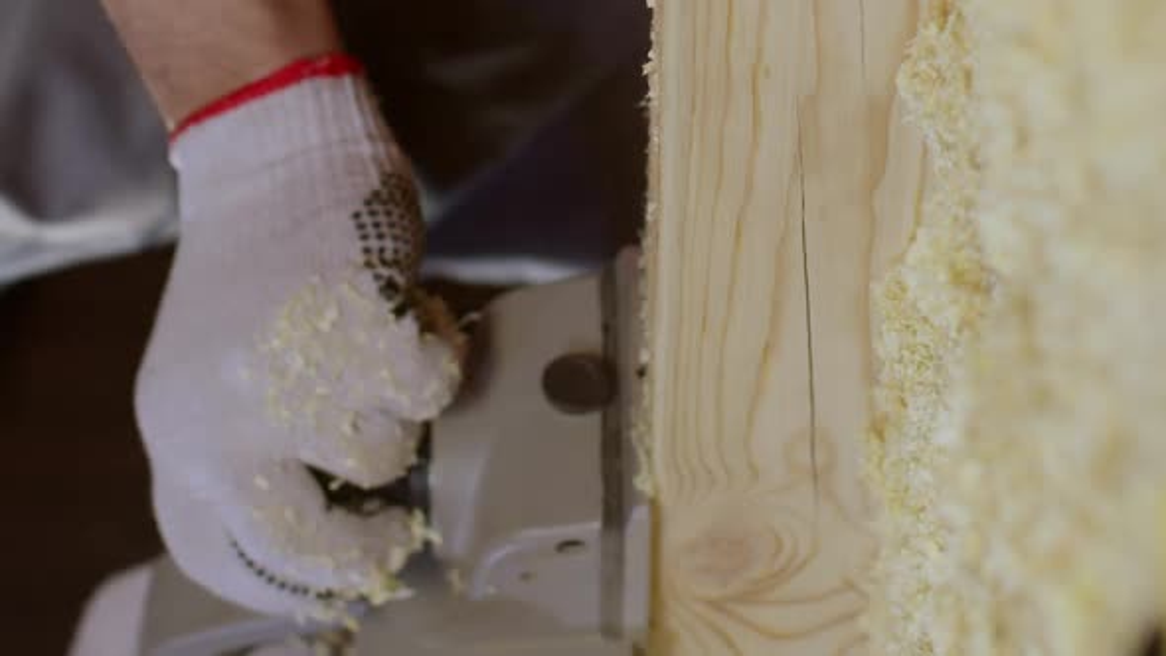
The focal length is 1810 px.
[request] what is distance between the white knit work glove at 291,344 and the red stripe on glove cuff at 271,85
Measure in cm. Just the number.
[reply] 10.8
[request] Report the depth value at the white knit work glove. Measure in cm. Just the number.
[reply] 57.8
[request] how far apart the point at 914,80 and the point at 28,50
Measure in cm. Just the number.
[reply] 46.7
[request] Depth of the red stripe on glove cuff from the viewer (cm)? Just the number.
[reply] 63.5
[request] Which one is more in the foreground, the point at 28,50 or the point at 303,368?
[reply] point at 303,368
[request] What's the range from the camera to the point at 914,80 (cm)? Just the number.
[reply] 41.1
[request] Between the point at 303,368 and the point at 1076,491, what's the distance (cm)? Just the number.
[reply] 30.9
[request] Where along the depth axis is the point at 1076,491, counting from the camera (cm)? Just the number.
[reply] 32.5
